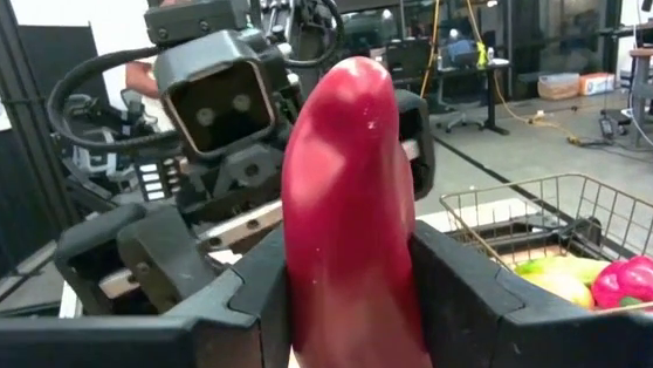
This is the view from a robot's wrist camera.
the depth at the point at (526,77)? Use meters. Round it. 4.8
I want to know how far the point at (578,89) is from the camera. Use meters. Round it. 4.7
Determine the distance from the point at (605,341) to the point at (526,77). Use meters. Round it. 5.5
